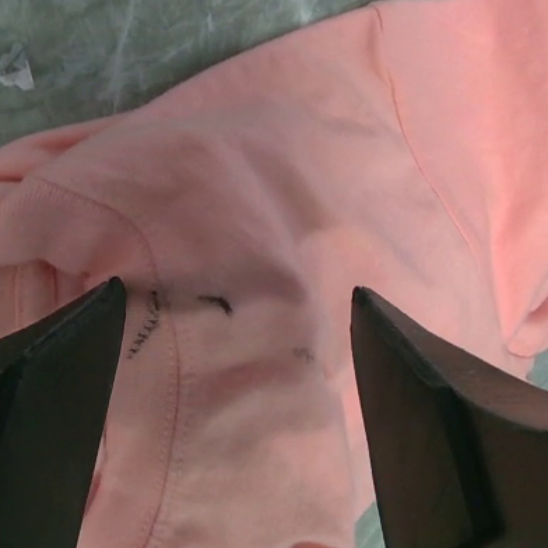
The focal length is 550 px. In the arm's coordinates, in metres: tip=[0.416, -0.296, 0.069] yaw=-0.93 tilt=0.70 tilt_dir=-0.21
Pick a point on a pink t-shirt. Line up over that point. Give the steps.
Pink t-shirt: pixel (429, 151)
Going straight down, the gripper lands at: (233, 293)
Error right in the image ≈ 0.103 m
Error up in the image ≈ 0.017 m
Image right, in the arm's axes = (cos(yaw), sin(yaw)) = (cos(-0.93), sin(-0.93)) = (0.598, -0.802)
Image up, in the arm's axes = (-sin(yaw), cos(yaw)) = (0.802, 0.598)
Move = error right × image right + error up × image up = 0.103 × (0.598, -0.802) + 0.017 × (0.802, 0.598) = (0.075, -0.072) m
Target = tip + move = (0.416, -0.296) + (0.075, -0.072) = (0.491, -0.368) m
Length of the move = √(0.075² + (-0.072)²) = 0.104 m
Lined up already (within 0.02 m)? 0.104 ≥ 0.02, so no
